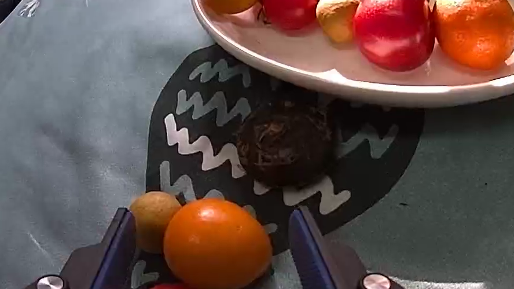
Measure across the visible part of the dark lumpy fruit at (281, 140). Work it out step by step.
Real size ≈ 4.1 cm
Endpoints: (237, 140), (334, 140)
Apparent size = 334 − 237 = 97 px
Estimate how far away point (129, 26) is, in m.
0.276
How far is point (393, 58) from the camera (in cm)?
13.9
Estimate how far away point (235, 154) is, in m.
0.171
